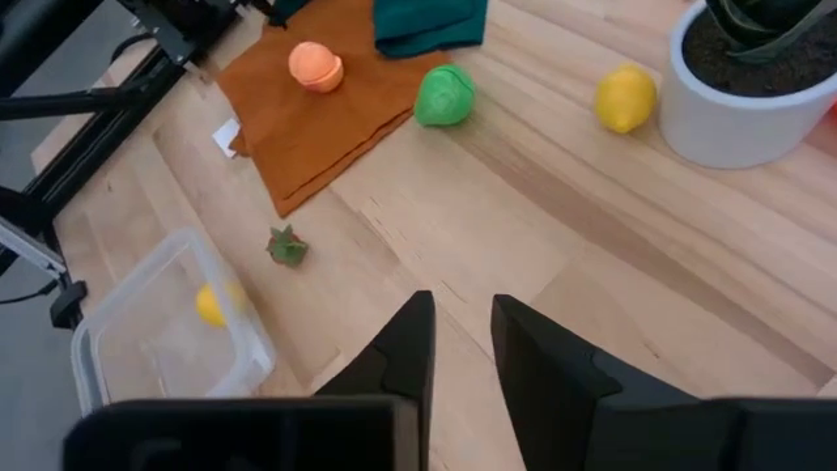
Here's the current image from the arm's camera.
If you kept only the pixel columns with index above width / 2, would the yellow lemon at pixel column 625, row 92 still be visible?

Yes.

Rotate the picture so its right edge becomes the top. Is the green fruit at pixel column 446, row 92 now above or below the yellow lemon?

Below.

